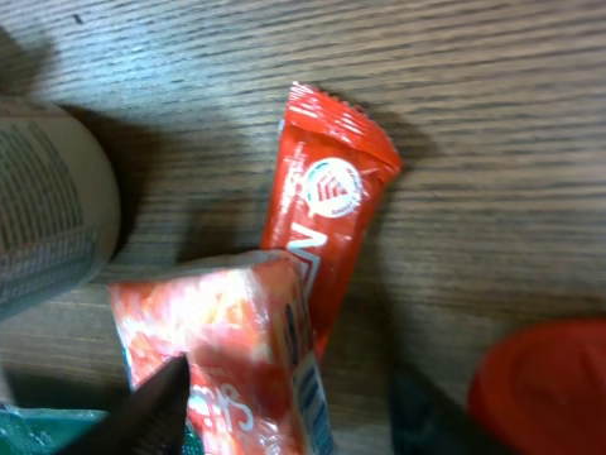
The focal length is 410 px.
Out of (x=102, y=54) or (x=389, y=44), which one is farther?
(x=102, y=54)

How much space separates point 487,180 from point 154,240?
0.338 ft

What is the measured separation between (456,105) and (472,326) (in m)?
0.06

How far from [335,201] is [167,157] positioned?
59 mm

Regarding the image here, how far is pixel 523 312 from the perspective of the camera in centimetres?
10.8

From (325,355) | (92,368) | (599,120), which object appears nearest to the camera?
(599,120)

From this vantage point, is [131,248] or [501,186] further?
[131,248]

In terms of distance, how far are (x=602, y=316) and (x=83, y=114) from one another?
162 mm

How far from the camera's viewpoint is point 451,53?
101 mm

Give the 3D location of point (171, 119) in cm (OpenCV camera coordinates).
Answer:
(-4.1, -3.4, 12.6)

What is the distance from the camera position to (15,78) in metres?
0.14

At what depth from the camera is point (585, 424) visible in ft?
0.29

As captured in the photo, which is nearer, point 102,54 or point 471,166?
point 471,166

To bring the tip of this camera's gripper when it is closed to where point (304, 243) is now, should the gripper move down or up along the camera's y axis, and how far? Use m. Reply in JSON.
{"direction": "up", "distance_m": 0.030}

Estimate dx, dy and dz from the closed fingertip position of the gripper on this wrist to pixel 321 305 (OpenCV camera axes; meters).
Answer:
(0.008, -0.014, 0.016)

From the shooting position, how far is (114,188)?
131 millimetres

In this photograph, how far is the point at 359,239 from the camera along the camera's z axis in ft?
0.36

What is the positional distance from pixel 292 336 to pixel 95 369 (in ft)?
0.34

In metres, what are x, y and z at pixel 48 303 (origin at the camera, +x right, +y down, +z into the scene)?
(-0.101, 0.030, 0.158)

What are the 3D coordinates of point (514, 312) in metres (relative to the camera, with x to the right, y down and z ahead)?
(0.056, 0.022, 0.109)

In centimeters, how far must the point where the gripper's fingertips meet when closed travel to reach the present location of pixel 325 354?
3.4

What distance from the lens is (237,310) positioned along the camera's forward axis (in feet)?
0.30

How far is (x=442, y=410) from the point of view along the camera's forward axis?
0.224 ft

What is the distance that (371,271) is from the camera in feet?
0.39

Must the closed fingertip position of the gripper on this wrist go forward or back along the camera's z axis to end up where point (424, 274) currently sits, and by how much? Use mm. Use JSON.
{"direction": "forward", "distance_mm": 19}

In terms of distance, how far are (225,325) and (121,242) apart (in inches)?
2.68

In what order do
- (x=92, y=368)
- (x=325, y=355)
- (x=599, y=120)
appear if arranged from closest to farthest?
(x=599, y=120) < (x=325, y=355) < (x=92, y=368)
